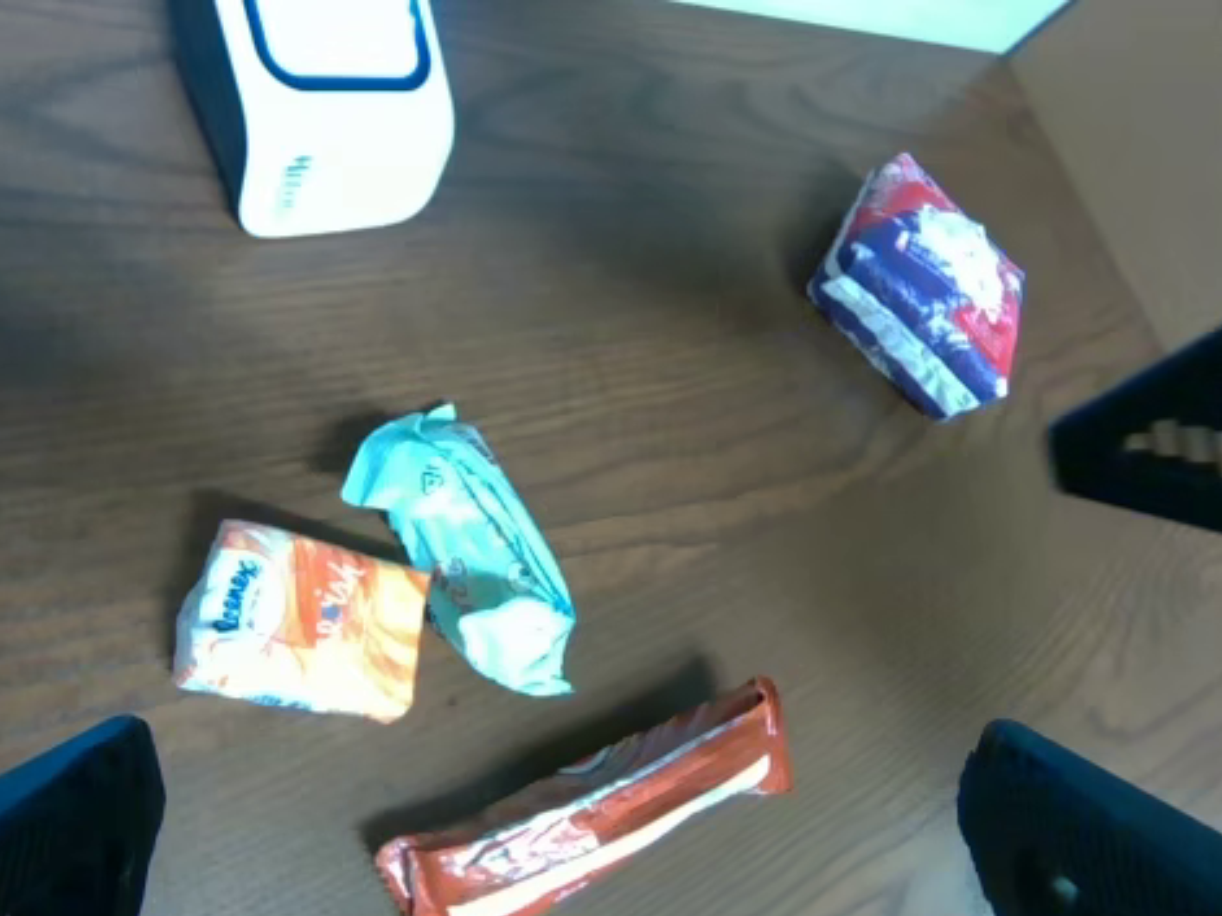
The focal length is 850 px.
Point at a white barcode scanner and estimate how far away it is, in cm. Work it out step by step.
Position in the image: (310, 73)
Opposite edges: (201, 119), (452, 119)
Size in the image = 452 - 201 = 251 px
Real size ≈ 9.9 cm
Distance from the camera = focal length · real size / size in the image = 850 · 9.9 / 251 = 33.5 cm
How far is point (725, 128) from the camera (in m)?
0.550
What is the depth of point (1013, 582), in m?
0.536
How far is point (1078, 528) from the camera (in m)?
0.601
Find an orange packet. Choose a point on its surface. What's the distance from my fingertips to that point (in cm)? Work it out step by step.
Where the fingertips would meet: at (549, 766), depth ≈ 9.5 cm
Orange packet: at (299, 626), depth ≈ 26.9 cm
Ahead = object depth - fingertip depth = 26.9 - 9.5 = 17.4 cm
Right of the fingertips ≈ -8.2 cm
Down from the fingertips ≈ 1.7 cm
Total distance = √(ahead² + right² + down²) = √(17.4² + (-8.2)² + 1.7²) = 19.3 cm
